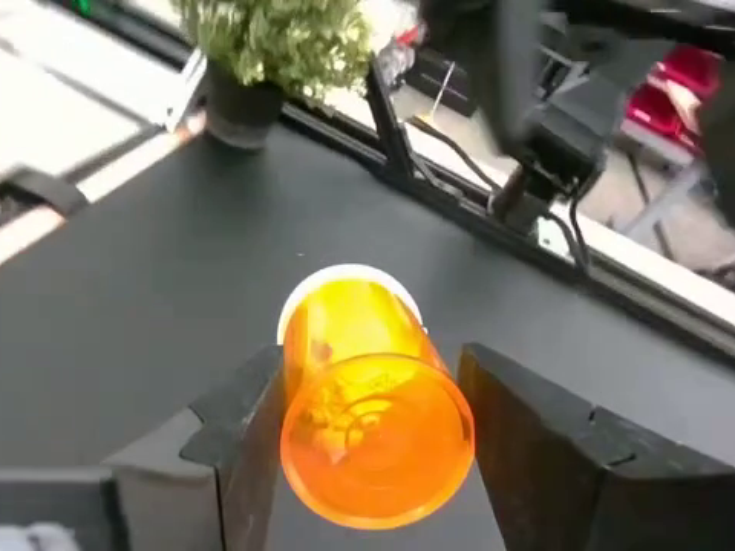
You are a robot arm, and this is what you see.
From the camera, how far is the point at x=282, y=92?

455mm.

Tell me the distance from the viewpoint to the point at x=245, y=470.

69mm.

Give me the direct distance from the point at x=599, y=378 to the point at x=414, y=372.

434mm.

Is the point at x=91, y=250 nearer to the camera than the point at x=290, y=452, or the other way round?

The point at x=290, y=452.

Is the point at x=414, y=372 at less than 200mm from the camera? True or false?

True.

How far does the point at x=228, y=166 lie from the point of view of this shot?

469mm.

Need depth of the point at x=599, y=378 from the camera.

471mm.

